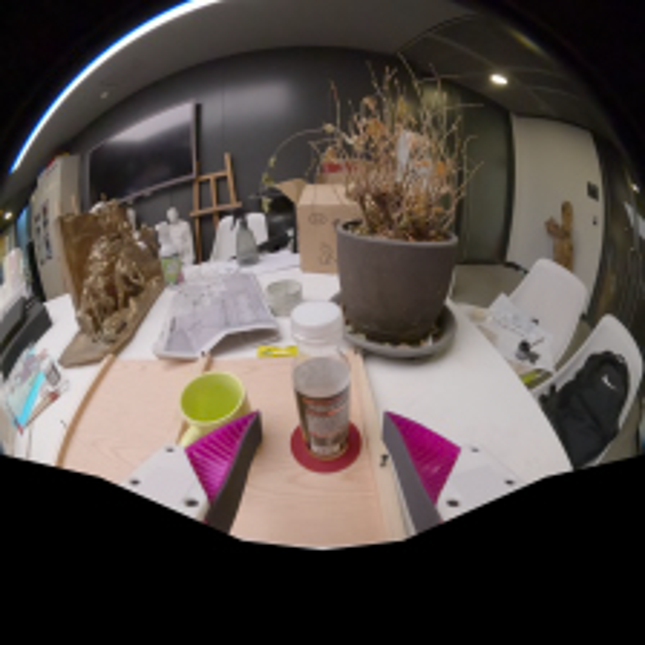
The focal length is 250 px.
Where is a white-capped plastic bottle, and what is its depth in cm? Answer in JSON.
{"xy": [321, 370], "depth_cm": 19.7}
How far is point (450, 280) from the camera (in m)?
0.402
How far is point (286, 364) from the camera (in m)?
0.428
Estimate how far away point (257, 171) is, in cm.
198.0
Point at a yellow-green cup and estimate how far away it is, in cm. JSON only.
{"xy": [214, 398], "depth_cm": 28.7}
